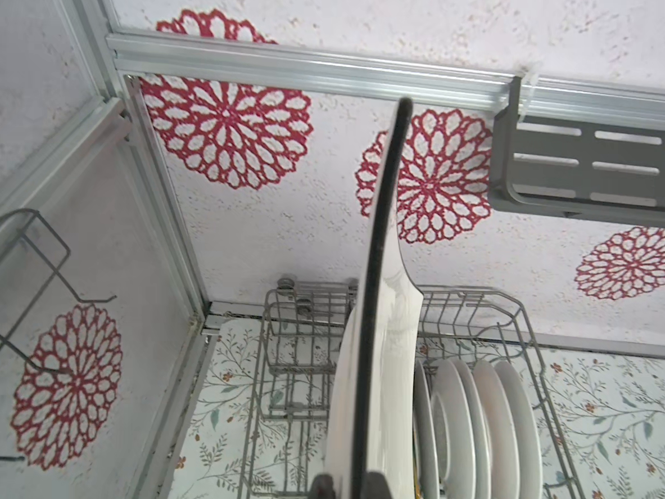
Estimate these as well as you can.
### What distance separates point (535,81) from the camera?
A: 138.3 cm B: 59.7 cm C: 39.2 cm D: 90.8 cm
C: 39.2 cm

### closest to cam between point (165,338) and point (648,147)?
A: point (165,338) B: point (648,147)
B: point (648,147)

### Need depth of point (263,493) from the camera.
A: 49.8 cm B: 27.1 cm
A: 49.8 cm

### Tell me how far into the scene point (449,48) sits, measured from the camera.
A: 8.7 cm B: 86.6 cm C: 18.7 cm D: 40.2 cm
D: 40.2 cm

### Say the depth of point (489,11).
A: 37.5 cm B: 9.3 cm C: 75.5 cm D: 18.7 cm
A: 37.5 cm

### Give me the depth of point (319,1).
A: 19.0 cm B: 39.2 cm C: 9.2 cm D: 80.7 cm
B: 39.2 cm

